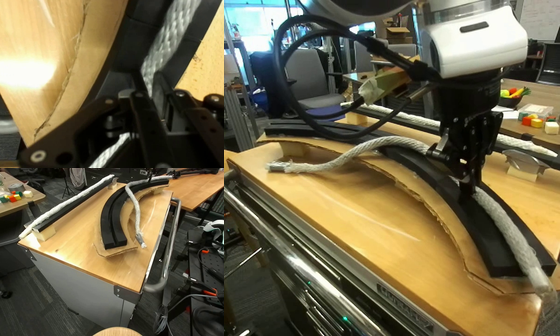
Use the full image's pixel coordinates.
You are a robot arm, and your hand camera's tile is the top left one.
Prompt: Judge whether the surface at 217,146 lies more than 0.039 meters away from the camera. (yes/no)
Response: yes

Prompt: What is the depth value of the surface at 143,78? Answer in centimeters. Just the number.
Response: 16.2

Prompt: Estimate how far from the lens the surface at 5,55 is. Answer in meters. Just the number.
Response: 0.208

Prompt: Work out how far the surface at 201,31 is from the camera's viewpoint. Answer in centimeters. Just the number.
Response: 15.1

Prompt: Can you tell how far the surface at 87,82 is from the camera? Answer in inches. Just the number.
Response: 7.1

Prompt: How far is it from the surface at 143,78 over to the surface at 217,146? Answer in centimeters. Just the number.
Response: 9.0

